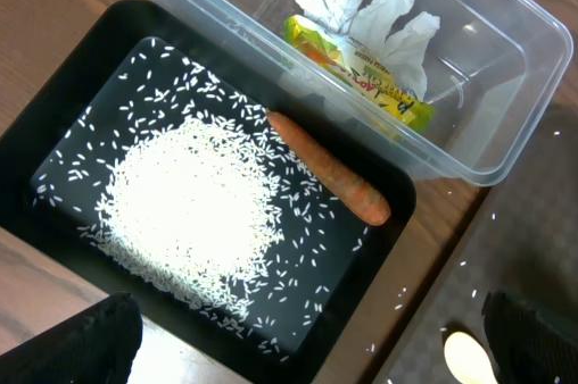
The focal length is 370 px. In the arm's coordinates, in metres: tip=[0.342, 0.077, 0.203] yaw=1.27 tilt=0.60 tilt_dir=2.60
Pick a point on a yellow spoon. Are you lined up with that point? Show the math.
Yellow spoon: at (464, 355)
Going straight down, the gripper lands at: (267, 253)
Gap right in the picture ~ 0.165 m
Gap up in the picture ~ -0.084 m
Picture right, in the arm's axes = (cos(yaw), sin(yaw)) = (cos(1.27), sin(1.27)) = (0.296, 0.955)
Picture up, in the arm's axes = (-sin(yaw), cos(yaw)) = (-0.955, 0.296)
Move = gap right * picture right + gap up * picture up = 0.165 * (0.296, 0.955) + (-0.084) * (-0.955, 0.296) = (0.129, 0.133) m
Target = tip + move = (0.342, 0.077) + (0.129, 0.133) = (0.471, 0.210) m
Distance to move = sqrt(0.129**2 + 0.133**2) = 0.185 m
Lined up (within 0.02 m)? 0.185 >= 0.02, so no
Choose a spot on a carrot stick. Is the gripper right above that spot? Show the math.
Carrot stick: at (364, 200)
Going straight down, the gripper lands at: (267, 253)
Gap right in the picture ~ 0.074 m
Gap up in the picture ~ 0.043 m
Picture right, in the arm's axes = (cos(yaw), sin(yaw)) = (cos(1.27), sin(1.27)) = (0.296, 0.955)
Picture up, in the arm's axes = (-sin(yaw), cos(yaw)) = (-0.955, 0.296)
Move = gap right * picture right + gap up * picture up = 0.074 * (0.296, 0.955) + 0.043 * (-0.955, 0.296) = (-0.019, 0.083) m
Target = tip + move = (0.342, 0.077) + (-0.019, 0.083) = (0.323, 0.160) m
Distance to move = sqrt((-0.019)**2 + 0.083**2) = 0.085 m
Lined up (within 0.02 m)? 0.085 >= 0.02, so no
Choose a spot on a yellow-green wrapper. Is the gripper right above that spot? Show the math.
Yellow-green wrapper: at (333, 50)
Going straight down, the gripper lands at: (267, 253)
Gap right in the picture ~ 0.042 m
Gap up in the picture ~ 0.150 m
Picture right, in the arm's axes = (cos(yaw), sin(yaw)) = (cos(1.27), sin(1.27)) = (0.296, 0.955)
Picture up, in the arm's axes = (-sin(yaw), cos(yaw)) = (-0.955, 0.296)
Move = gap right * picture right + gap up * picture up = 0.042 * (0.296, 0.955) + 0.150 * (-0.955, 0.296) = (-0.131, 0.085) m
Target = tip + move = (0.342, 0.077) + (-0.131, 0.085) = (0.211, 0.162) m
Distance to move = sqrt((-0.131)**2 + 0.085**2) = 0.156 m
Lined up (within 0.02 m)? 0.156 >= 0.02, so no
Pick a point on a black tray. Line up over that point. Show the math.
Black tray: at (133, 21)
Going straight down, the gripper lands at: (267, 253)
Gap right in the picture ~ -0.108 m
Gap up in the picture ~ 0.181 m
Picture right, in the arm's axes = (cos(yaw), sin(yaw)) = (cos(1.27), sin(1.27)) = (0.296, 0.955)
Picture up, in the arm's axes = (-sin(yaw), cos(yaw)) = (-0.955, 0.296)
Move = gap right * picture right + gap up * picture up = -0.108 * (0.296, 0.955) + 0.181 * (-0.955, 0.296) = (-0.205, -0.050) m
Target = tip + move = (0.342, 0.077) + (-0.205, -0.050) = (0.137, 0.027) m
Distance to move = sqrt((-0.205)**2 + (-0.050)**2) = 0.211 m
Lined up already (within 0.02 m)? 0.211 >= 0.02, so no
